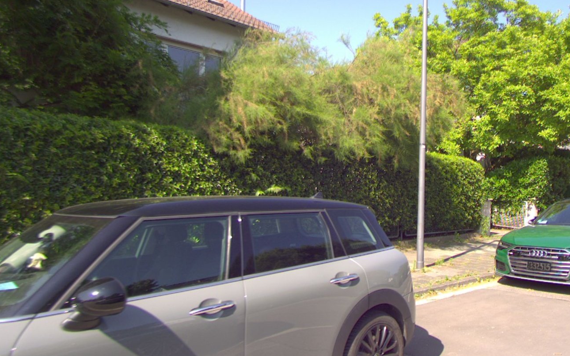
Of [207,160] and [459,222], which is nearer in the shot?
[207,160]

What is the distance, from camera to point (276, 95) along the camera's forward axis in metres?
7.77

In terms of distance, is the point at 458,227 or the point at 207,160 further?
the point at 458,227

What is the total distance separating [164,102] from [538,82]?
1275 cm

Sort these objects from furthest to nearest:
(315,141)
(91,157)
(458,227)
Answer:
(458,227)
(315,141)
(91,157)

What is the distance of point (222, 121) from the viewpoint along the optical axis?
749 cm

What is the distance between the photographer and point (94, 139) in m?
6.57

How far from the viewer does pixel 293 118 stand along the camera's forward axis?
7.86 metres

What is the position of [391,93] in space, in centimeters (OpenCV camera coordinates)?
(203, -155, 821)

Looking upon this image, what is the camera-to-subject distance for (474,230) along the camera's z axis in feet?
41.6

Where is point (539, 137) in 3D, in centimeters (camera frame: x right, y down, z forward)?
(889, -137, 1448)

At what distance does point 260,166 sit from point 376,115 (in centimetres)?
281

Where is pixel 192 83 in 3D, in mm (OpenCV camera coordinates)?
(-1816, -1815, 9108)

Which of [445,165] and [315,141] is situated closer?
[315,141]

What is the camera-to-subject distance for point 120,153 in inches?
265

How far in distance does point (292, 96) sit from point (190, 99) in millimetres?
1875

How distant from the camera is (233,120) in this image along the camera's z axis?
7401 millimetres

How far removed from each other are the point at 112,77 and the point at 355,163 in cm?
545

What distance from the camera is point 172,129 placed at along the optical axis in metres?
7.39

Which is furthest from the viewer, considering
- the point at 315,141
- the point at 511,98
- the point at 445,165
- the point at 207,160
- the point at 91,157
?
the point at 511,98

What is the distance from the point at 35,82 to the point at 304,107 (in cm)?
600

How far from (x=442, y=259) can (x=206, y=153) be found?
15.7 ft

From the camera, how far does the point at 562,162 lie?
50.0 ft
